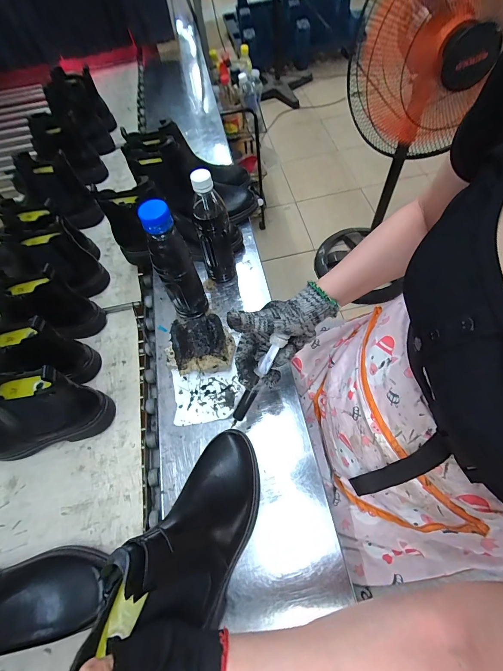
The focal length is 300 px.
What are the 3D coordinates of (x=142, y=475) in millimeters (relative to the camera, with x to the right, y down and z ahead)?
(-172, 221, 476)

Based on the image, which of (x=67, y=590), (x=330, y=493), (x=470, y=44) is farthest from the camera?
(x=470, y=44)

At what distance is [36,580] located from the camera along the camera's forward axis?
0.38 meters

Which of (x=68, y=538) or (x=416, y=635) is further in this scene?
(x=68, y=538)

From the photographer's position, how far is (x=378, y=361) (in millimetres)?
360

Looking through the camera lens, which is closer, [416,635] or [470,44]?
[416,635]

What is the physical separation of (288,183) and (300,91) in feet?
3.49

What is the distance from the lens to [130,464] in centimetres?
48.2

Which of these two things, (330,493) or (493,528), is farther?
(330,493)

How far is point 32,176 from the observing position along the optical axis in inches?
25.67

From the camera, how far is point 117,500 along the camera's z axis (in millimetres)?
459

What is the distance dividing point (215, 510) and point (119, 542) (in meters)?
0.18

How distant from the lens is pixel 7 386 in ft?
1.37

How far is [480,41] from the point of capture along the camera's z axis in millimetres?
619

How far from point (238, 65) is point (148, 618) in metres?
1.60

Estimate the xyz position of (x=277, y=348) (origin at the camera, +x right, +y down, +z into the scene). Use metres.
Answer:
(0.034, 0.017, 0.393)

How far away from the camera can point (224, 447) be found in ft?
1.35

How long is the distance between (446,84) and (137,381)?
0.91 meters

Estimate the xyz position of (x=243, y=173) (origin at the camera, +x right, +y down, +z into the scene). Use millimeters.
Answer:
(-18, -376, 700)

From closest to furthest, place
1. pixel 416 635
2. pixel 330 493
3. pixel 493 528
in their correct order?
pixel 416 635 < pixel 493 528 < pixel 330 493

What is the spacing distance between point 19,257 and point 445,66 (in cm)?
95.3

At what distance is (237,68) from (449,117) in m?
0.84

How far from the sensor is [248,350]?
0.40m
